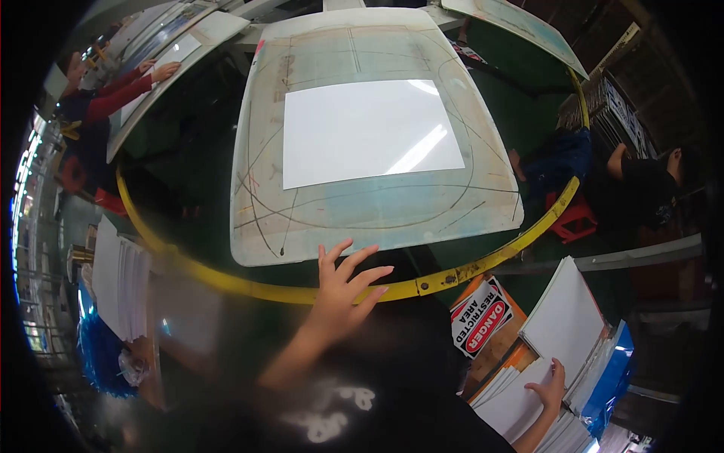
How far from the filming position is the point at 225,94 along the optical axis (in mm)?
1010

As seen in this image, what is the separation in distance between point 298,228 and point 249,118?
0.990 feet

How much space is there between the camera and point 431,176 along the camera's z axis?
41.6 cm

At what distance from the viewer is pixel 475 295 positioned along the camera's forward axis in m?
1.092

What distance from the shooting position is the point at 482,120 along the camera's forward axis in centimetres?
44.2

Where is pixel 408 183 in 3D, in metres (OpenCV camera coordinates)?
(0.076, -0.086, 0.409)

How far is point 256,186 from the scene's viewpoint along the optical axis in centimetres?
41.2

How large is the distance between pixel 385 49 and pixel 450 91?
0.220 metres

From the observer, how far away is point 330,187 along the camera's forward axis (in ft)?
1.334

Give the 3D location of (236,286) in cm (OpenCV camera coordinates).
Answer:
(-27.9, 11.9, 42.9)

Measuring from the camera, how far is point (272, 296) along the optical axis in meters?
0.437

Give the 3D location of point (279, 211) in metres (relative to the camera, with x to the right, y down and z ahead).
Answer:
(-0.159, -0.035, 0.403)

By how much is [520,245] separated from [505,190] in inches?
9.06

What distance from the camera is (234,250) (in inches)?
15.12

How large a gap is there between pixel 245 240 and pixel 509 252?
0.633 meters

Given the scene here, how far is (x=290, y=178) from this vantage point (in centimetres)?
62.2
